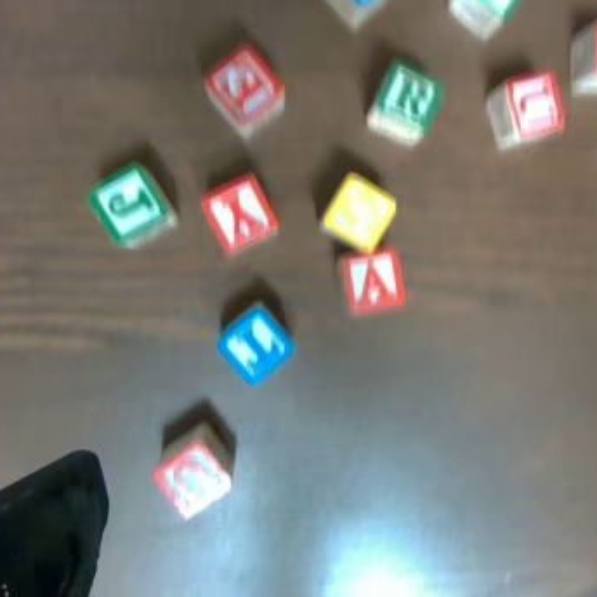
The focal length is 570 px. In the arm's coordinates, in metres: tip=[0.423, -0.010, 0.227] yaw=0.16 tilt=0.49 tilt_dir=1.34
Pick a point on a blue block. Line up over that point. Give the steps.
Blue block: pixel (254, 344)
Going straight down, the gripper lands at: (291, 345)
Error right in the picture ≈ -0.019 m
Error up in the picture ≈ 0.001 m
Picture right, in the arm's axes = (cos(yaw), sin(yaw)) = (cos(0.16), sin(0.16)) = (0.987, 0.159)
Picture up, in the arm's axes = (-sin(yaw), cos(yaw)) = (-0.159, 0.987)
Move = error right × picture right + error up × picture up = -0.019 × (0.987, 0.159) + 0.001 × (-0.159, 0.987) = (-0.019, -0.002) m
Target = tip + move = (0.423, -0.010) + (-0.019, -0.002) = (0.404, -0.012) m
Distance to move = √((-0.019)² + (-0.002)²) = 0.019 m
Lined up to begin with (within 0.02 m)? 0.019 < 0.02, so yes
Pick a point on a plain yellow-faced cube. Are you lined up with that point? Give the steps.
Plain yellow-faced cube: pixel (358, 216)
Going straight down, the gripper lands at: (291, 345)
Error right in the picture ≈ 0.033 m
Error up in the picture ≈ 0.069 m
Picture right, in the arm's axes = (cos(yaw), sin(yaw)) = (cos(0.16), sin(0.16)) = (0.987, 0.159)
Picture up, in the arm's axes = (-sin(yaw), cos(yaw)) = (-0.159, 0.987)
Move = error right × picture right + error up × picture up = 0.033 × (0.987, 0.159) + 0.069 × (-0.159, 0.987) = (0.022, 0.073) m
Target = tip + move = (0.423, -0.010) + (0.022, 0.073) = (0.445, 0.063) m
Distance to move = √(0.022² + 0.073²) = 0.076 m
Lined up (within 0.02 m)? 0.076 ≥ 0.02, so no
